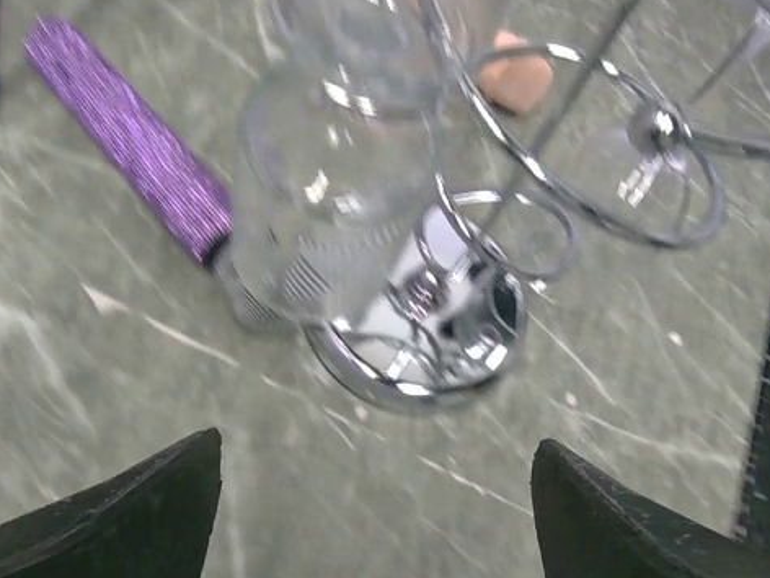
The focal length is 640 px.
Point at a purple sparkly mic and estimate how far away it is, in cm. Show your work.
Pixel: (186, 196)
Endpoints: (108, 155), (156, 113)
Span in pixels = sqrt((156 - 108)^2 + (155 - 113)^2) = 64 px
True span: about 3.8 cm
Depth = focal length * true span / span in pixels = 640 * 3.8 / 64 = 38.0 cm
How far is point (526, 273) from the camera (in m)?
0.451
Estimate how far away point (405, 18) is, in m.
0.174
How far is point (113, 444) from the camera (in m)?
0.339
